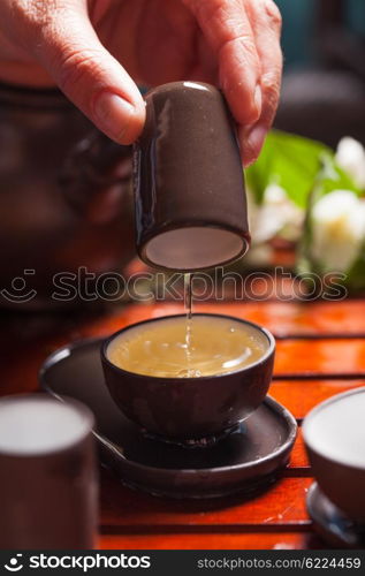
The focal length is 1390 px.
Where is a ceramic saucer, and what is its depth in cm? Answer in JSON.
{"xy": [164, 459], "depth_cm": 45.2}
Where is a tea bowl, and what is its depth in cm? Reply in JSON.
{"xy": [191, 394], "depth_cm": 43.8}
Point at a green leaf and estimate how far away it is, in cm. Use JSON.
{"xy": [295, 168], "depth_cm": 70.7}
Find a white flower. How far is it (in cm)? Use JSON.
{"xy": [275, 217], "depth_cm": 68.5}
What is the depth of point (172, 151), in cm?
44.2
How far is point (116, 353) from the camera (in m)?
0.473
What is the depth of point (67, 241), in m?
0.602
